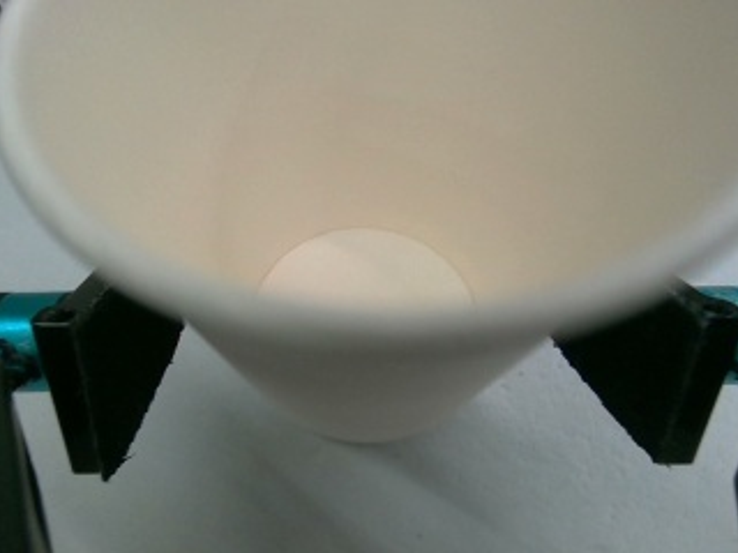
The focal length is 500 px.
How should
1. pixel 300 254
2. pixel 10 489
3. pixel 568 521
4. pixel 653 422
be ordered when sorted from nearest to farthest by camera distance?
pixel 10 489 < pixel 653 422 < pixel 568 521 < pixel 300 254

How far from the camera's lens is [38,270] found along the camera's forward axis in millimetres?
150

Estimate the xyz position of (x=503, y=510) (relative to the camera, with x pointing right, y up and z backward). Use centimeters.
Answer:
(3.0, -5.2, -11.4)

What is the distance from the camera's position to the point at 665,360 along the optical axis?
76mm

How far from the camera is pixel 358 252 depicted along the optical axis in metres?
0.137

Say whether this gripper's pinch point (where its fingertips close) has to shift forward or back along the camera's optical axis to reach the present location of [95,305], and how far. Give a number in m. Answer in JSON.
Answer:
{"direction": "back", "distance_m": 0.044}

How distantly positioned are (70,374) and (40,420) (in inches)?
2.92

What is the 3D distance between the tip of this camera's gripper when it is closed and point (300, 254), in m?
0.032

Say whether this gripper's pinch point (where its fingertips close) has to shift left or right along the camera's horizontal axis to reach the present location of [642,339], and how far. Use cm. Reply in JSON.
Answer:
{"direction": "right", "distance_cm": 4.3}

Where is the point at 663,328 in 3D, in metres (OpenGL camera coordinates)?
(0.042, -0.007, -0.076)

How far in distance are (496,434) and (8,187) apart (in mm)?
186

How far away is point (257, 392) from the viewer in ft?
0.422

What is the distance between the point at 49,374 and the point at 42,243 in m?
0.115

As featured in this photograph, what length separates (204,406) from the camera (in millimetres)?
126

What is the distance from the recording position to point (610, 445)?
12.4 centimetres

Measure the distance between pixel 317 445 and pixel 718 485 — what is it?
0.298 feet

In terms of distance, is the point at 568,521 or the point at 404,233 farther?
the point at 404,233

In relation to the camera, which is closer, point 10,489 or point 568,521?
point 10,489

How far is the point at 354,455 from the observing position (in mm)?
120

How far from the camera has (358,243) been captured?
0.139 m

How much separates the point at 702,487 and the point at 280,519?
95 millimetres

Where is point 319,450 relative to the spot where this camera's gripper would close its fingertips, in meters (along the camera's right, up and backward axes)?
(-0.010, -0.036, -0.008)

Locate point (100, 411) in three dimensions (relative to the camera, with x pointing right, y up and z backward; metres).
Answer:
(-0.039, -0.020, -0.070)

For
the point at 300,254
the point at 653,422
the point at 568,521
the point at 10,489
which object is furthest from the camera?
the point at 300,254

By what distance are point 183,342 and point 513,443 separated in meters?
0.090

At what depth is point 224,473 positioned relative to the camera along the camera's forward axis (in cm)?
11.6

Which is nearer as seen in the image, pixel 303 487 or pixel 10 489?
pixel 10 489
